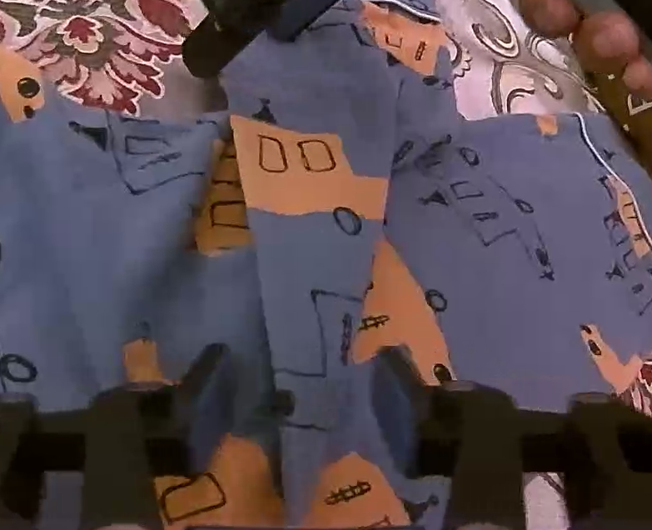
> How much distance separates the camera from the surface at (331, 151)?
The surface at (331, 151) sits about 213 millimeters away.
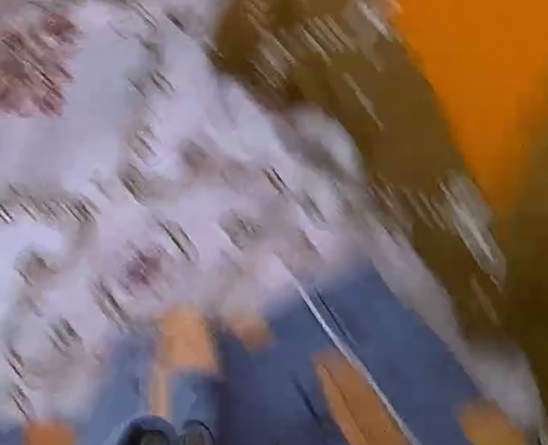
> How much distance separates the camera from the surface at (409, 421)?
The surface at (409, 421) sits about 216 millimeters away.
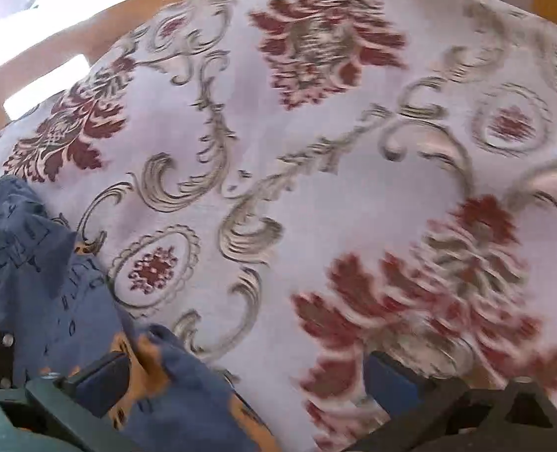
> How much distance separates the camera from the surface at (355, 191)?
The surface at (355, 191) sits about 255 millimeters away.
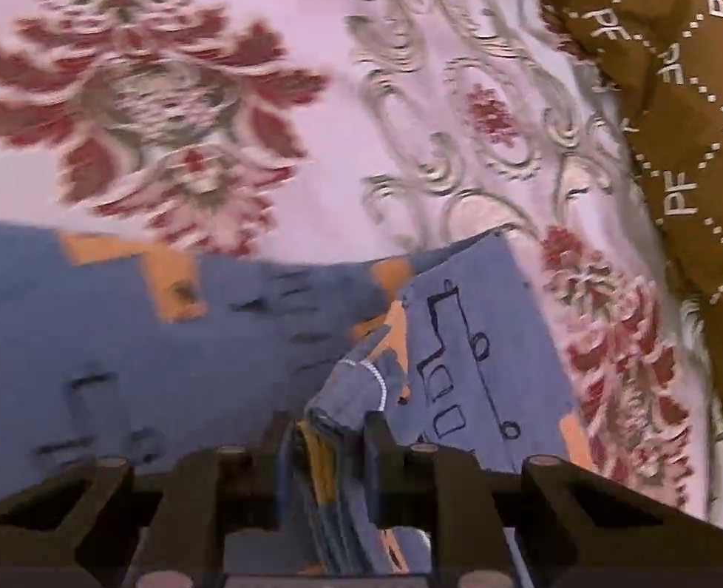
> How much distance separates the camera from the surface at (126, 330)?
The surface at (126, 330) sits about 171 millimeters away.
